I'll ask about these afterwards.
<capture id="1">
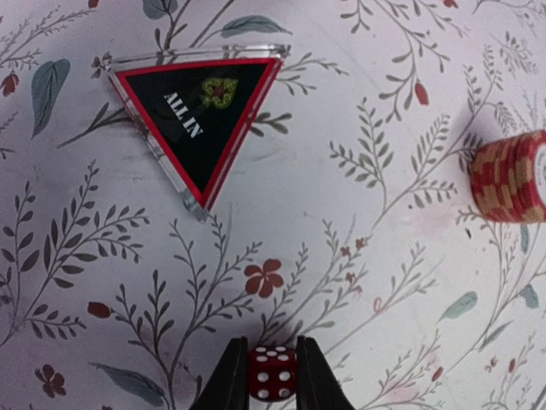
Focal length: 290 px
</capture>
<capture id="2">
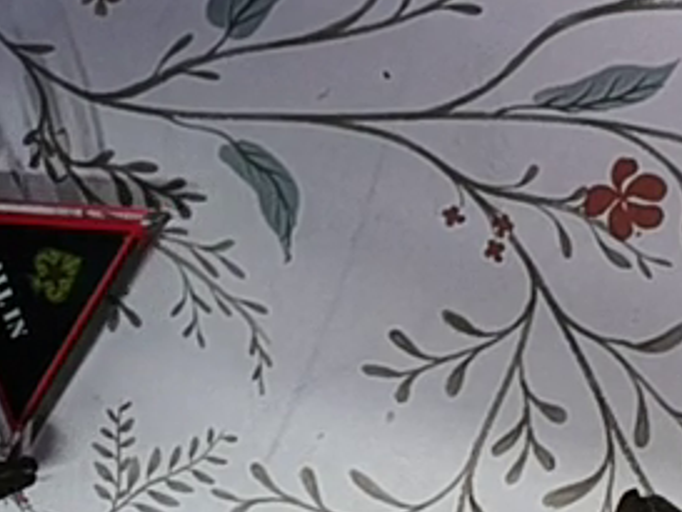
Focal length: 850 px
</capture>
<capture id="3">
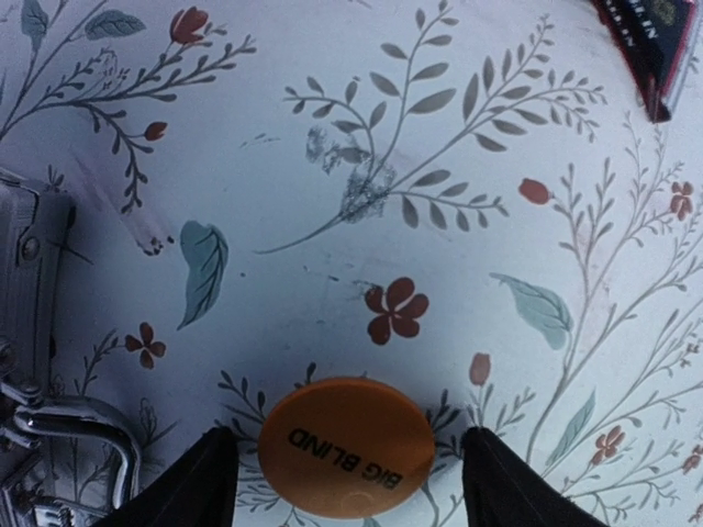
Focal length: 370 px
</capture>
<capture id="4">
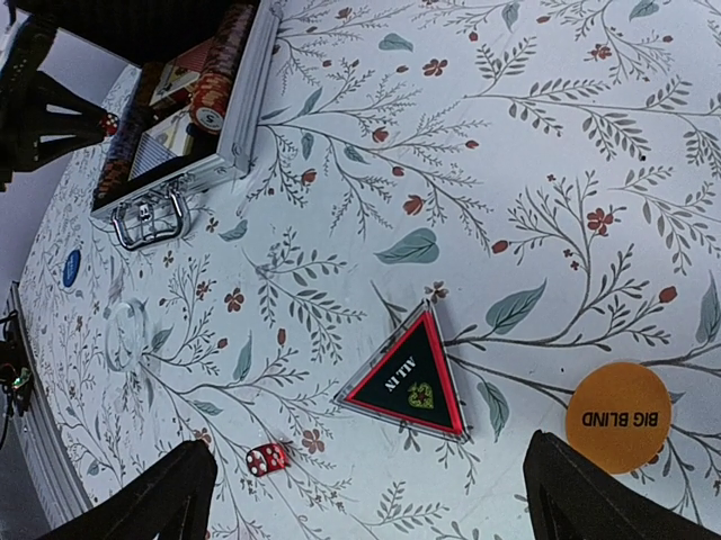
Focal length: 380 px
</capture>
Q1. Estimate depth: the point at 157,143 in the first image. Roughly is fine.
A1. Somewhere near 0.09 m.

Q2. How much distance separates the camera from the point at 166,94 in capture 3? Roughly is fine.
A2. That's 0.08 m.

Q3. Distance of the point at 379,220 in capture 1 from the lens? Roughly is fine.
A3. Looks like 0.11 m.

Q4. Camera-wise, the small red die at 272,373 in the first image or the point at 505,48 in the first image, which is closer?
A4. The small red die at 272,373 in the first image is closest.

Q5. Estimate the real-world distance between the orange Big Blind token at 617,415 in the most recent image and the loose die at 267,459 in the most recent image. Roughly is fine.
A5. Approximately 0.17 m.

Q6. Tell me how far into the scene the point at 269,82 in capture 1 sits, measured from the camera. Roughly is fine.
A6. I'd say 0.10 m.

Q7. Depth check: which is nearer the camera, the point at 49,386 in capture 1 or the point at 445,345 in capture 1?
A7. Pretty sure it's the point at 49,386 in capture 1.

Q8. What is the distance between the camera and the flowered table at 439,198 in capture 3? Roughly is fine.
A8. About 0.09 m.

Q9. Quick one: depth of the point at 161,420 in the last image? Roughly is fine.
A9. Depth: 0.25 m.

